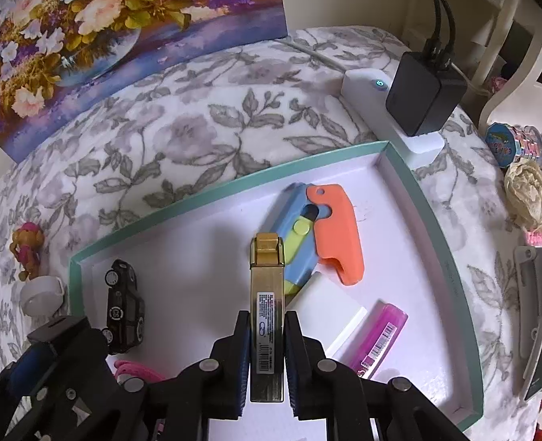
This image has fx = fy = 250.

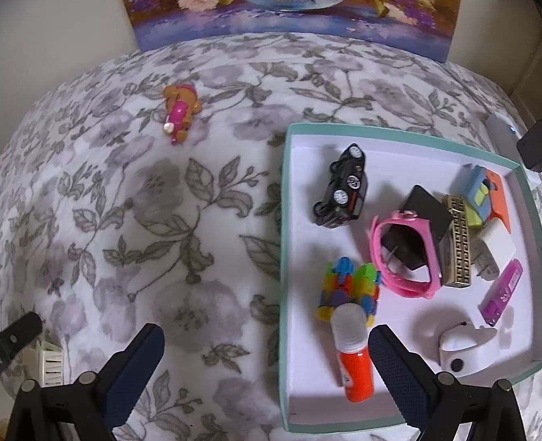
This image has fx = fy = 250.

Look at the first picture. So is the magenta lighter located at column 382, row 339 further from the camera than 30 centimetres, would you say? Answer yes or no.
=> No
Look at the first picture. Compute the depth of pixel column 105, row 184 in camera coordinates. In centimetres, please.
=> I'd say 22.7 centimetres.
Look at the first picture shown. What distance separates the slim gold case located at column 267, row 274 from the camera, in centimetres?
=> The depth is 11.2 centimetres.
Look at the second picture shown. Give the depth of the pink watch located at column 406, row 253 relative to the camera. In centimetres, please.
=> Close to 16.0 centimetres.
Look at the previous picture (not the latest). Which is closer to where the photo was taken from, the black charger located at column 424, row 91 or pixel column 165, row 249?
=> It looks like the black charger located at column 424, row 91 is nearer.
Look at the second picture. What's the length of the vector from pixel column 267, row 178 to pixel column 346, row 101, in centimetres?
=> I'd say 13.9 centimetres.
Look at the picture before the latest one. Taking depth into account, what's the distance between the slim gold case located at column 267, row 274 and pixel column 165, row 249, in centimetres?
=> Roughly 11.4 centimetres.
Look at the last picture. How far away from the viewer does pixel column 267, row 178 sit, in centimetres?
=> Around 21.6 centimetres.
